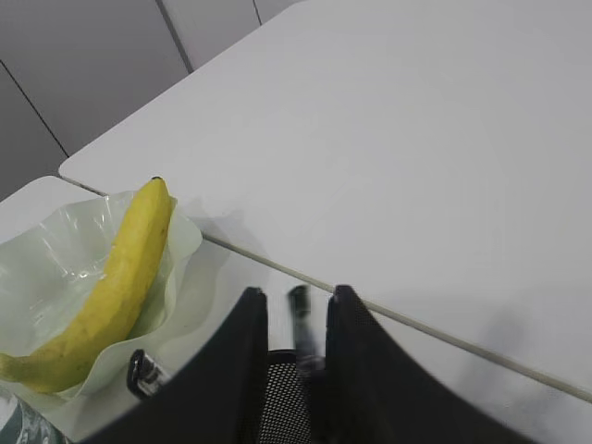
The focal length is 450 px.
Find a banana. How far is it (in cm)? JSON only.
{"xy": [121, 278], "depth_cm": 36.7}
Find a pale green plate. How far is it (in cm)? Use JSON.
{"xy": [46, 260], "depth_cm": 43.1}
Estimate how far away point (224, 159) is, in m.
0.555
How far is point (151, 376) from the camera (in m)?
0.181
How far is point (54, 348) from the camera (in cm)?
31.4
